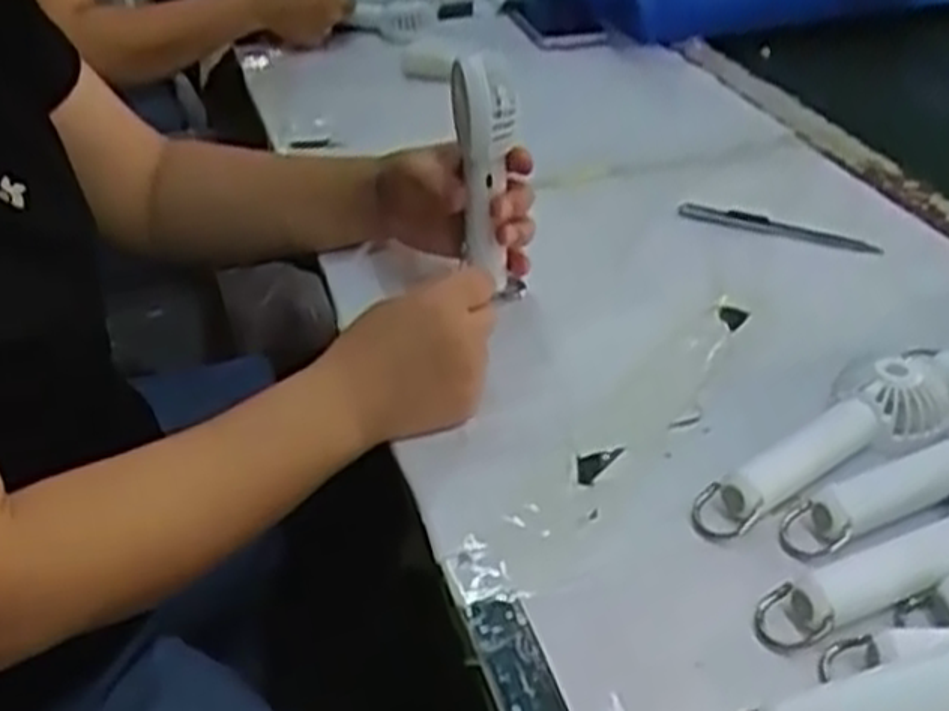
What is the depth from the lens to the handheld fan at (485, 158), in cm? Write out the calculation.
Opposite edges: (479, 52), (501, 292)
Real size parallel to the image plane ~ 14.3 cm
Size in the image = sqrt((501 - 479)**2 + (292 - 52)**2) = 241 px
Focal length ~ 1120 px
Depth = focal length * real size / size in the image = 1120 * 14.3 / 241 = 66.5 cm
